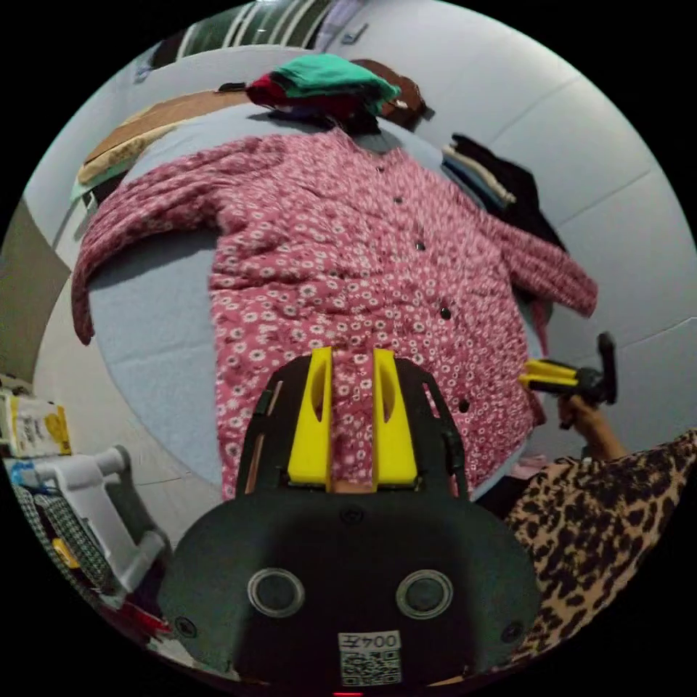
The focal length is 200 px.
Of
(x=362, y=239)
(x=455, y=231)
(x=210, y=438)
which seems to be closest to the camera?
(x=210, y=438)

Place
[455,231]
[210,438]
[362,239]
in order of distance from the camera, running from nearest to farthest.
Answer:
[210,438] < [362,239] < [455,231]

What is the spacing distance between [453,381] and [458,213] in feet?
1.53

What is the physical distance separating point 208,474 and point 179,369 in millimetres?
119

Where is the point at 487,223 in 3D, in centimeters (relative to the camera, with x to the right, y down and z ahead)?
(40.7, -39.2, 45.1)

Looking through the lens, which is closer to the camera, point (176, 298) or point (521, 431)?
point (176, 298)

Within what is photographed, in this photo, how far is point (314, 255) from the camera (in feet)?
0.73

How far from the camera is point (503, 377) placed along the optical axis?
1.138 feet

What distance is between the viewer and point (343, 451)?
19.8cm

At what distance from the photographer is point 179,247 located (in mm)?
196

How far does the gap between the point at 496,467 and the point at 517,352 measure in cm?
26.1

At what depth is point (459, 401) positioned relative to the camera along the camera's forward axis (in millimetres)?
280

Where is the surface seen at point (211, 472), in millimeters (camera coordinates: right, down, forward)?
(-149, 125, 168)

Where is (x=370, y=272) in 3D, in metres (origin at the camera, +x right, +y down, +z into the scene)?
(0.026, -0.110, 0.255)

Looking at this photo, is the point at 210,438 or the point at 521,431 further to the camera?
the point at 521,431

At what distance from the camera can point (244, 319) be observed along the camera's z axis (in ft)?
0.59

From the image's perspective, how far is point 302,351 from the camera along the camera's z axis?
20.1cm

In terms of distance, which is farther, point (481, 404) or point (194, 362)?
point (481, 404)

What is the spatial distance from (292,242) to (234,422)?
0.21 metres

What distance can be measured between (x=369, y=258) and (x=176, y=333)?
0.26m

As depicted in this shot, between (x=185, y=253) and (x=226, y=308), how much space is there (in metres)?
0.13

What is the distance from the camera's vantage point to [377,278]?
0.26 metres

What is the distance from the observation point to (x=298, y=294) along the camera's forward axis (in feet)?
0.69
